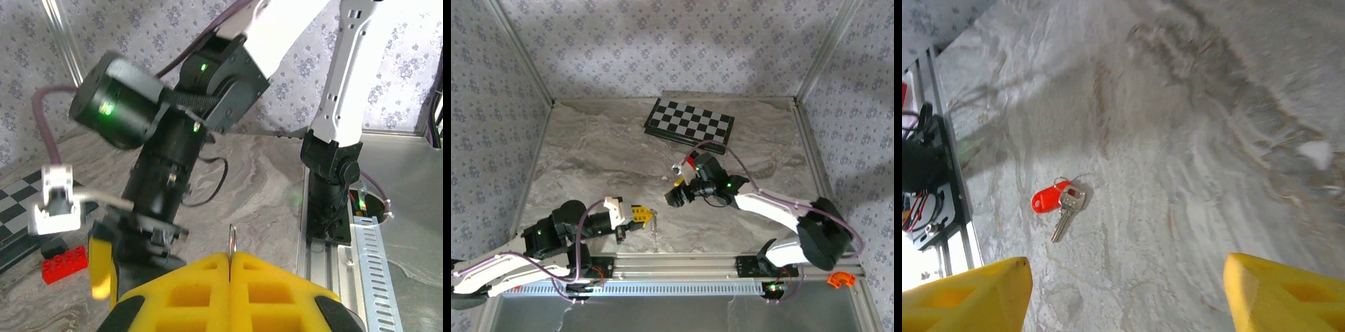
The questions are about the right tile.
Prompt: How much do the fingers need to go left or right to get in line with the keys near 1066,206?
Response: 5.3 centimetres left

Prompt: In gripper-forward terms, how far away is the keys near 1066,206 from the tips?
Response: 14.1 centimetres

